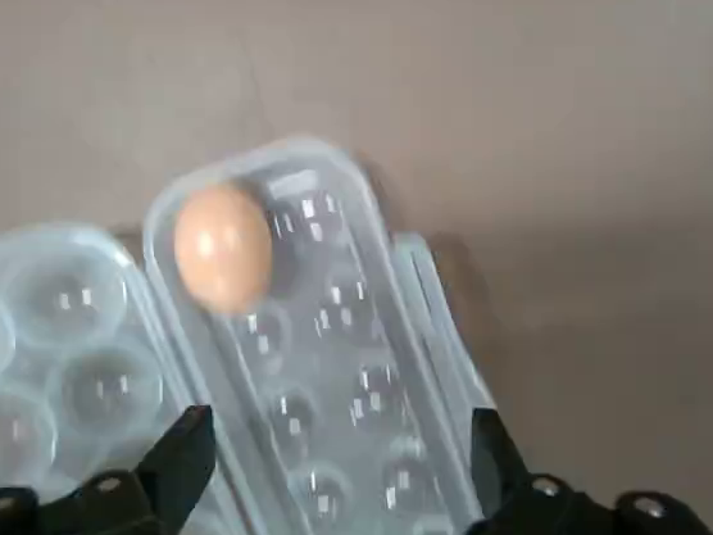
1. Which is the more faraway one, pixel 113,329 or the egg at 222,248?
pixel 113,329
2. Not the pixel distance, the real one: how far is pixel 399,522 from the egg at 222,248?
170 millimeters
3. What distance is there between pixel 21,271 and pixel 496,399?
233 millimeters
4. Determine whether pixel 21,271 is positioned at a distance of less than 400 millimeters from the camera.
yep
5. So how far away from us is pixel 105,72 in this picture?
242 millimeters
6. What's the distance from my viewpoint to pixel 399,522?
261 millimeters
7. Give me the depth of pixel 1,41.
243 millimeters
